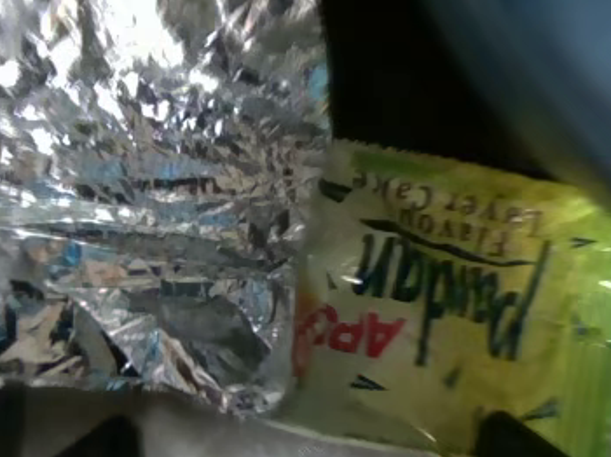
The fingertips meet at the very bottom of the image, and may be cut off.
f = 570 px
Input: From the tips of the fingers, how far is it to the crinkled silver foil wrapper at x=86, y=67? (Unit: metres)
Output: 0.07 m
